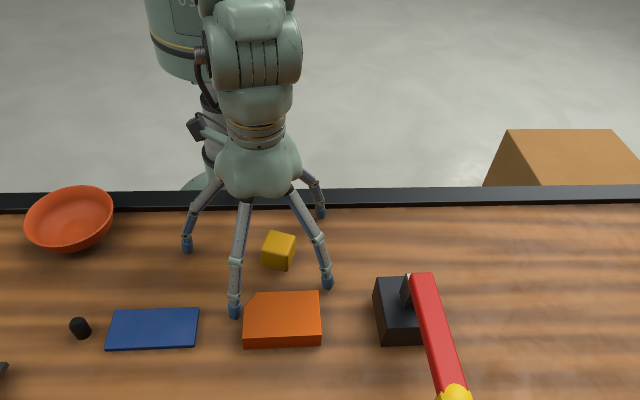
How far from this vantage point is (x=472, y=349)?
515 millimetres

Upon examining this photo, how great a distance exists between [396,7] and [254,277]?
10.946 feet

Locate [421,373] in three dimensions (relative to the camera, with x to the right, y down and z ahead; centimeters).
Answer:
(11.5, 19.7, 49.1)

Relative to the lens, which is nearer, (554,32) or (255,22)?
(255,22)

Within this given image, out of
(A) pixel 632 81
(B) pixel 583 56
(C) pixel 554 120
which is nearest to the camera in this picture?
(C) pixel 554 120

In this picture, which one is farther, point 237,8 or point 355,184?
point 355,184

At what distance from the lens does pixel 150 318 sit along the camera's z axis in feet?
1.681

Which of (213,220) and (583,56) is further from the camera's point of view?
(583,56)

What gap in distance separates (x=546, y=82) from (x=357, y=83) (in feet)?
3.923

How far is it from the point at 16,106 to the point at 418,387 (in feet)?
8.248

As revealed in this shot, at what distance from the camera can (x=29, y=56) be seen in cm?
258.5

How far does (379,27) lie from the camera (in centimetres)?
313.0

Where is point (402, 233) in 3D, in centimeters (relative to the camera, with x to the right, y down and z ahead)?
(12.1, 4.9, 63.7)

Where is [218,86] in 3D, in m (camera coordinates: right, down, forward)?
(-0.087, -0.097, 0.371)

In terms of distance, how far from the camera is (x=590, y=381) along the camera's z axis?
495mm

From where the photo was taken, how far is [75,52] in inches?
104.20

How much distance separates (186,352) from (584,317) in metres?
0.495

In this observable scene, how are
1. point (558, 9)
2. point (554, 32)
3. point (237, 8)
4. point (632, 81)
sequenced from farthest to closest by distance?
1. point (558, 9)
2. point (554, 32)
3. point (632, 81)
4. point (237, 8)

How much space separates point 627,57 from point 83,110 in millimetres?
3480

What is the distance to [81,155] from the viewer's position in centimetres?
199.0

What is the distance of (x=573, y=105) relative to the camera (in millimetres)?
2523

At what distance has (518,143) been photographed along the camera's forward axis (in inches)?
66.83

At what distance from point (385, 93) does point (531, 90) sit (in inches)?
35.74
